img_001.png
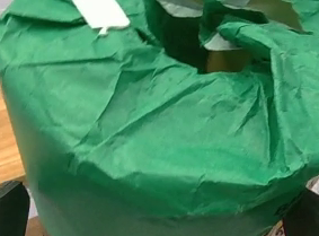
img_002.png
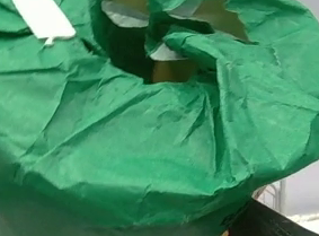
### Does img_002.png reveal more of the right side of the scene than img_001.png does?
yes

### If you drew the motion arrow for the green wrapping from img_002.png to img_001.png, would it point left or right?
right

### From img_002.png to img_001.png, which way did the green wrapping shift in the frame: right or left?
right

